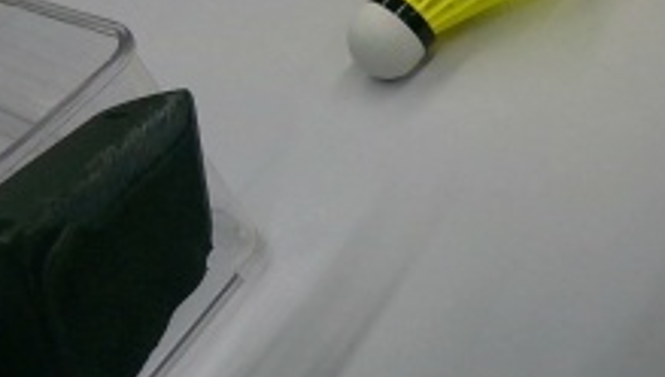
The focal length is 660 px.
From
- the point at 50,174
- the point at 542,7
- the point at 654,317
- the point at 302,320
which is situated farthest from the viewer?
the point at 542,7

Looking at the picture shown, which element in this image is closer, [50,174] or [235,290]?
[50,174]

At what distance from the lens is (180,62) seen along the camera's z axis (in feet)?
0.909

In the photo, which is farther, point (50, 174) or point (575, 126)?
point (575, 126)

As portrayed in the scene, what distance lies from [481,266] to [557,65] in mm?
80

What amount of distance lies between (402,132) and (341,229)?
0.130ft

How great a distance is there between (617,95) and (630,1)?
4.8 cm

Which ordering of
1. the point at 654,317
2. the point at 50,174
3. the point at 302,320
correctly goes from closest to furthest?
the point at 50,174 → the point at 654,317 → the point at 302,320

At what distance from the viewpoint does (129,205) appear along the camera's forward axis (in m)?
0.080

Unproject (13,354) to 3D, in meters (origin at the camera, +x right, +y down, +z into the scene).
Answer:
(-0.030, 0.016, 0.071)

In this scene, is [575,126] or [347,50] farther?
[347,50]

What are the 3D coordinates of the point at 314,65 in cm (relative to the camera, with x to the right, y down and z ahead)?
(-0.6, -4.6, 24.9)

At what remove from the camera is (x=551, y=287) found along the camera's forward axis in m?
0.160

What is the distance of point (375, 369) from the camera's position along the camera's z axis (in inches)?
6.45

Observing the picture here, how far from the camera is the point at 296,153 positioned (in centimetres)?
22.2

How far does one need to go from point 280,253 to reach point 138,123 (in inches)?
4.43

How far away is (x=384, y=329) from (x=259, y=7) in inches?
6.63

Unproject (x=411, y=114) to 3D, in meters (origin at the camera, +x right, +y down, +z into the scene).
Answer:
(0.026, -0.025, 0.216)

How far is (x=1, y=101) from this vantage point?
27.8 cm

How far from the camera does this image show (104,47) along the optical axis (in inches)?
6.21

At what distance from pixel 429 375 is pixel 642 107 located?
0.332ft

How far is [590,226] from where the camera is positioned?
0.546 ft

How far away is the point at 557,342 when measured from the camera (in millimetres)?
151
